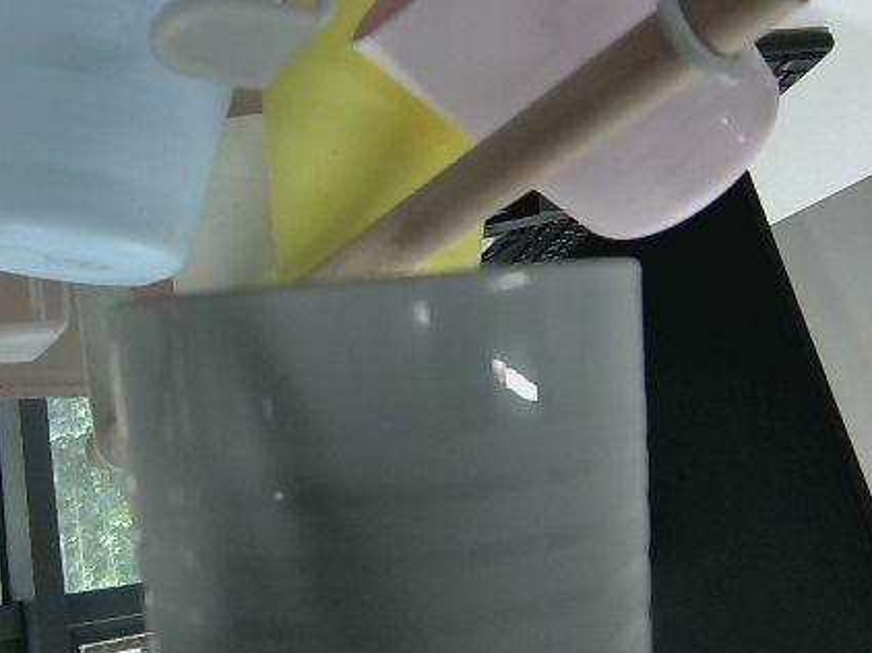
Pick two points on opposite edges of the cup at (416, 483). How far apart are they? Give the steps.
Physical span ≈ 5.8 cm
Endpoints: (133, 494), (645, 475)
Apparent span = √((645 − 133)² + (494 − 475)²) = 512 px
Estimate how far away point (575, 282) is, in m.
0.101
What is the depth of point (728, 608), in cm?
53.1
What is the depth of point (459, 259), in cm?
25.7
